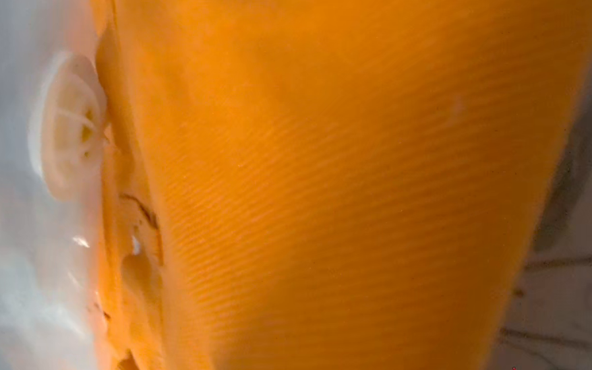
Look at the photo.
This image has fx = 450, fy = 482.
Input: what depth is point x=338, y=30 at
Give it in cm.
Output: 8.9 cm.
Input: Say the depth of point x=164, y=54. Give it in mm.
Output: Point x=164, y=54 sits about 139 mm away.
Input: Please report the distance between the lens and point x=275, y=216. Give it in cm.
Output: About 10.0 cm.
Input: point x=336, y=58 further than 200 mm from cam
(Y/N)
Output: N.
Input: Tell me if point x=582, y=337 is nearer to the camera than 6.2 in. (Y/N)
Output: Y.
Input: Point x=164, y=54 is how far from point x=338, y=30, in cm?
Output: Estimated: 7.1 cm.
